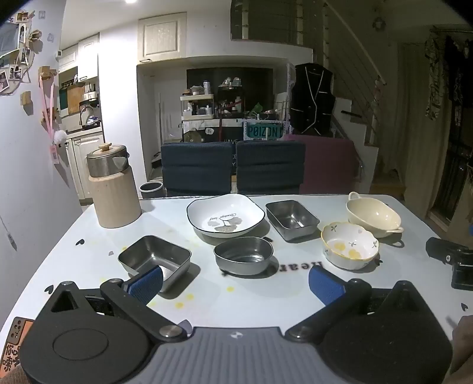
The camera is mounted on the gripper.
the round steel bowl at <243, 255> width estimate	11.0 centimeters
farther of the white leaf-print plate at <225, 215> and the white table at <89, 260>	The white leaf-print plate
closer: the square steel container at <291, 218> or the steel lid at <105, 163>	The steel lid
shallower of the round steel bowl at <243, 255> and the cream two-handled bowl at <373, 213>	The round steel bowl
